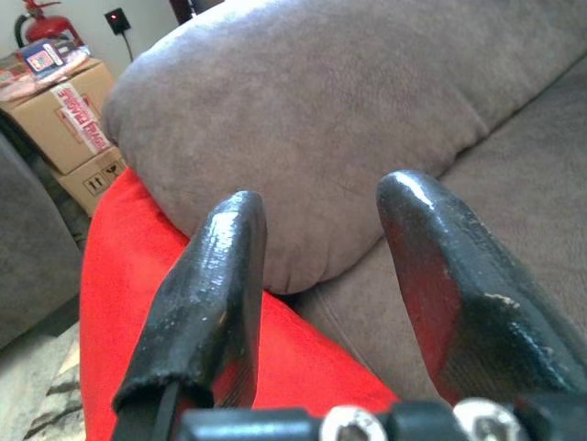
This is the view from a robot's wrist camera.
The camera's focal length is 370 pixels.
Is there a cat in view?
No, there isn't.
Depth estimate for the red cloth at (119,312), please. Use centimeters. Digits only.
28.6
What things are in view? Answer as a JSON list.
["black gripper fingers", "red cloth", "grey-brown sofa", "cardboard boxes", "fire extinguisher", "wall socket with plug"]
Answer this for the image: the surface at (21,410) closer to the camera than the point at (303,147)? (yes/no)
no
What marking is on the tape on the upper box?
Red and white lettering.
